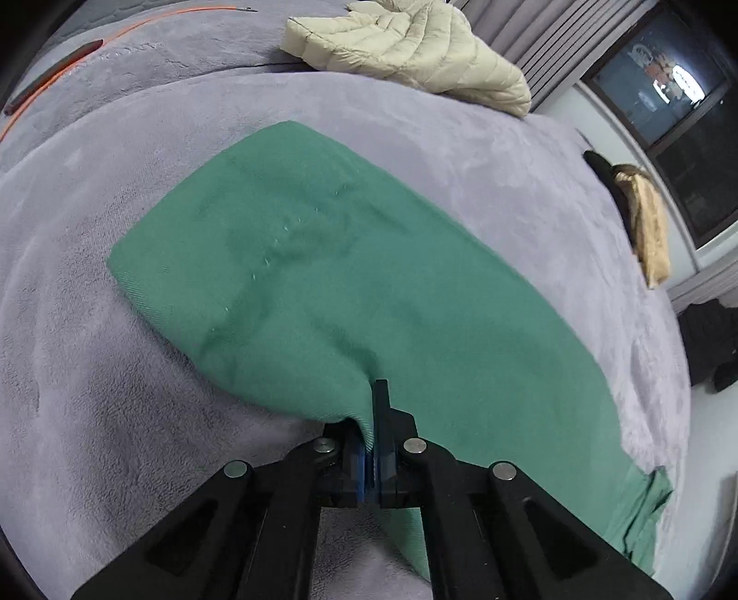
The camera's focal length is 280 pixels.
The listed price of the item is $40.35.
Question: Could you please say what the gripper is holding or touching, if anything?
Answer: A piece of green fabric

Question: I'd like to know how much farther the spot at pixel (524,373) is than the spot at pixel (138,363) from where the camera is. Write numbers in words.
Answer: seven centimetres

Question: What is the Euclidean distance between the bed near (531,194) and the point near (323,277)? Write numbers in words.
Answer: twenty-five centimetres

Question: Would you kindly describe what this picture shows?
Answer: A dark two-jawed gripper is at a piece of green fabric lying on a soft greyish-lilac bed covering, with a cream quilted item and a window in the background.

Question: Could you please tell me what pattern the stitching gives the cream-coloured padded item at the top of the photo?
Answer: Quilted, with puffy ridges

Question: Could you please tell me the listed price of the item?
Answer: $40.35

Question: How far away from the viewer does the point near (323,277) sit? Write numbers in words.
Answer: eleven centimetres

